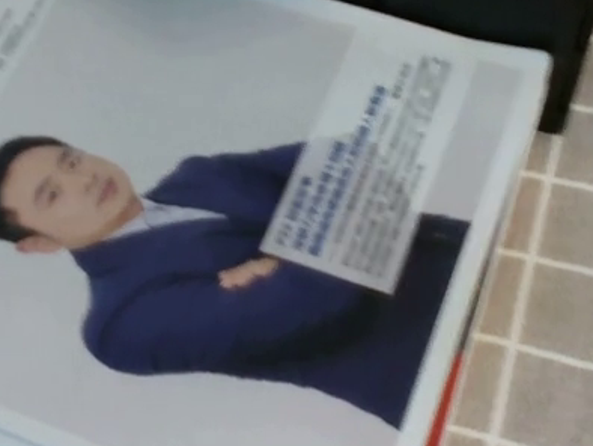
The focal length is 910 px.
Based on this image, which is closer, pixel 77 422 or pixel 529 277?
pixel 77 422

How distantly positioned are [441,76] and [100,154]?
0.141 m

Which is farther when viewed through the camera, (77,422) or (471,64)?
(471,64)

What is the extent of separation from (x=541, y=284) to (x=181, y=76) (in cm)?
17.2

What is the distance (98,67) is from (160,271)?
10.2cm

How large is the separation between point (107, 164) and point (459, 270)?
0.471 ft

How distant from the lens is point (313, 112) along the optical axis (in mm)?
372

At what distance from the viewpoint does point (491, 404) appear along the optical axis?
35.6cm

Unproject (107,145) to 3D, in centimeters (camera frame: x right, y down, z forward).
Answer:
(-7.6, -3.1, 36.9)

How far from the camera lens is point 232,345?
323 millimetres

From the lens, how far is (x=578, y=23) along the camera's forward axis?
0.363 metres

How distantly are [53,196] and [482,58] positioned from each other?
0.180m

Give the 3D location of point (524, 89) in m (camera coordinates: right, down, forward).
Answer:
(0.090, -0.052, 0.372)

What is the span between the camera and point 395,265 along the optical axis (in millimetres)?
337

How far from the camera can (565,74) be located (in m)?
0.388

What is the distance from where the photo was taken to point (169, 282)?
337mm

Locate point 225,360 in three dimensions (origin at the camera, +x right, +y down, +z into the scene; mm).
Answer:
(-25, 49, 320)

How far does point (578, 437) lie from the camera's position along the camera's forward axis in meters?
0.348

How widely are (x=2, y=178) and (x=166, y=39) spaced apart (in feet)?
0.298

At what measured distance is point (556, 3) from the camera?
35.8cm
